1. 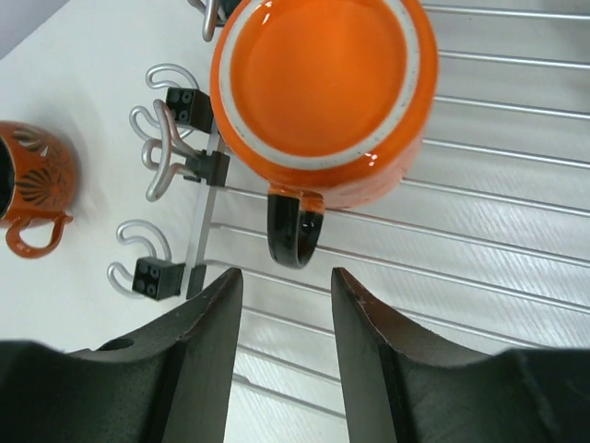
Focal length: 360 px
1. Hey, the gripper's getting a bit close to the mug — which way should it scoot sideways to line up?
left
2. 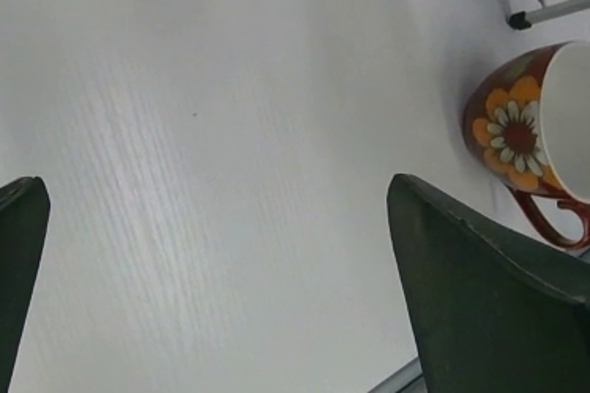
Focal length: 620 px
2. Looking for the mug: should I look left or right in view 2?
right
